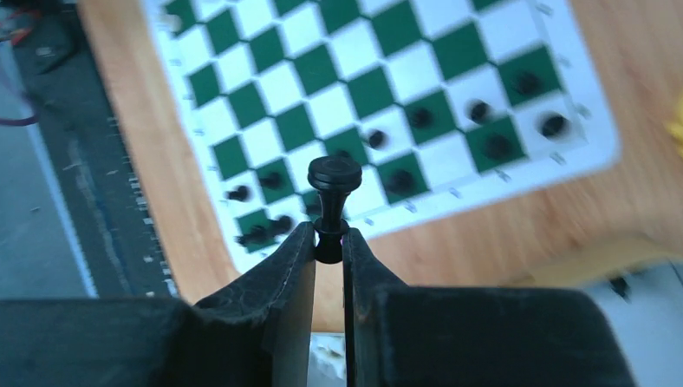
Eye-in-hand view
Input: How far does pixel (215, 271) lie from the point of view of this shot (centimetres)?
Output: 38.1cm
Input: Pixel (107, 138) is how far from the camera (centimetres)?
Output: 41.0cm
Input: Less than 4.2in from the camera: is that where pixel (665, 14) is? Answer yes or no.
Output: No
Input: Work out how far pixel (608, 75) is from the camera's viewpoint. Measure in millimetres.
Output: 245mm
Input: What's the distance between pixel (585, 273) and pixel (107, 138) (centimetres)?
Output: 46.1cm
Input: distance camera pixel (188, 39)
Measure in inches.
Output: 14.1in
